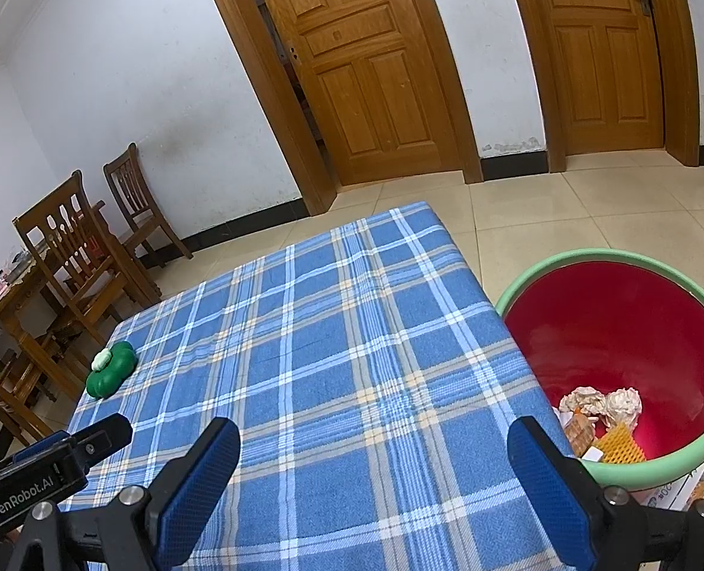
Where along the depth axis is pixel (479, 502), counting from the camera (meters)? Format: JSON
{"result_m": 0.17}
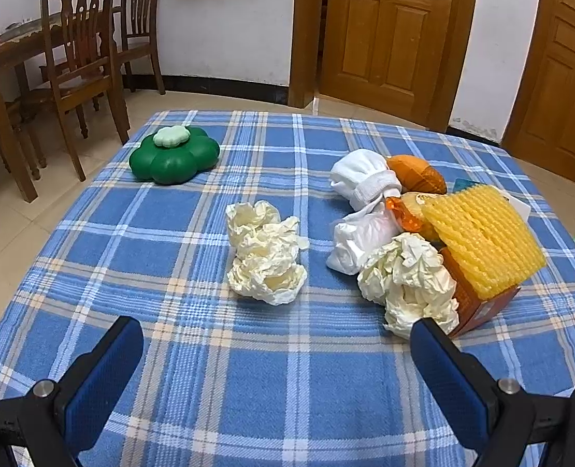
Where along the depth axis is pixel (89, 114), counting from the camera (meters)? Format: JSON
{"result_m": 1.86}
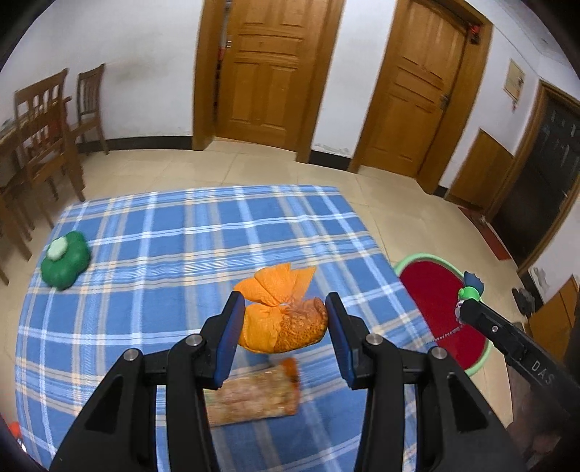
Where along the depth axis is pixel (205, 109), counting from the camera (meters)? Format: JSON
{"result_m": 1.51}
